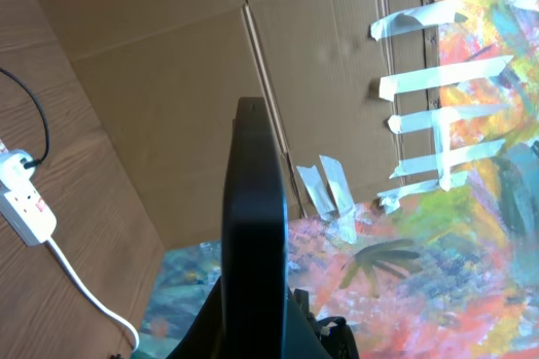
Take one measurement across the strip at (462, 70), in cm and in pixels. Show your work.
Actual span ≈ 34.7 cm
Opposite edges: (379, 90), (510, 60)
Span in the image = √((510 - 379)² + (90 - 60)²) = 134 px
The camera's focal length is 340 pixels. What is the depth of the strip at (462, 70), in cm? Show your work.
Depth = focal length × actual span / span in the image = 340 × 34.7 / 134 = 88.0 cm
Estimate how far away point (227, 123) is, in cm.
89.4
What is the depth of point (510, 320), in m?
1.29
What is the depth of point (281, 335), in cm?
6.1
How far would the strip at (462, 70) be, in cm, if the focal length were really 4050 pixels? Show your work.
Depth = focal length × actual span / span in the image = 4050 × 34.7 / 134 = 1048.8 cm
